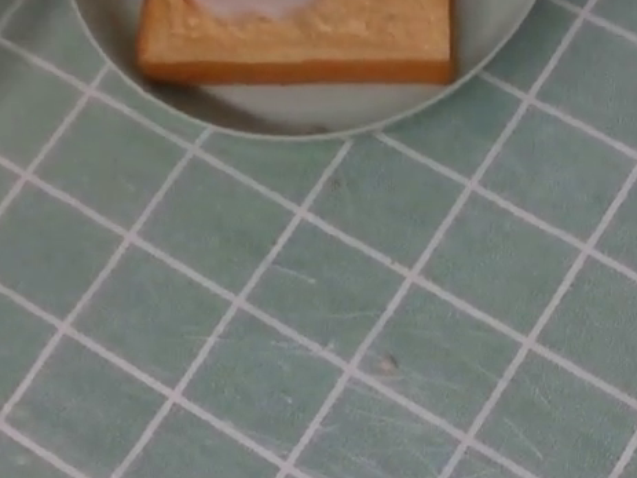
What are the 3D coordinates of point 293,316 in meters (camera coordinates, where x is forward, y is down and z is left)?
(0.445, 0.027, 0.009)

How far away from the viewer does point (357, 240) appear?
0.451m

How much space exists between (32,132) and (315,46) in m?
0.116

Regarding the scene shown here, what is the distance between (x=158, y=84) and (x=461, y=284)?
13.8cm

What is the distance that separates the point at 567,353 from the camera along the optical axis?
42.1cm

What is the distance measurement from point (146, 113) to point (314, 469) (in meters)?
0.153

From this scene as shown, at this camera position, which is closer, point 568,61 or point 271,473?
point 271,473

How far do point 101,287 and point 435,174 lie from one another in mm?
128

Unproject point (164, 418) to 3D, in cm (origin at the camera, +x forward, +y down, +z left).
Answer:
(44.0, 6.3, 5.3)

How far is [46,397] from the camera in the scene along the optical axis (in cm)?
45.2

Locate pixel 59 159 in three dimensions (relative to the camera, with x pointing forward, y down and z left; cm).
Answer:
(48.6, -2.9, 9.6)

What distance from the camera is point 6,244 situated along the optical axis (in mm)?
477

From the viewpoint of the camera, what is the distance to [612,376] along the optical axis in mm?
415

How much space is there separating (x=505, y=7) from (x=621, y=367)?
142 mm

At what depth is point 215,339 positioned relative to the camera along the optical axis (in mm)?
448

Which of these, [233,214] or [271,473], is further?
[233,214]

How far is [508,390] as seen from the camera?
1.379ft

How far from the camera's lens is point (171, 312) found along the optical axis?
1.491 ft

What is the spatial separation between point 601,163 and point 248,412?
0.154 metres

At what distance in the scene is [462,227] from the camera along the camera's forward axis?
44.5 cm
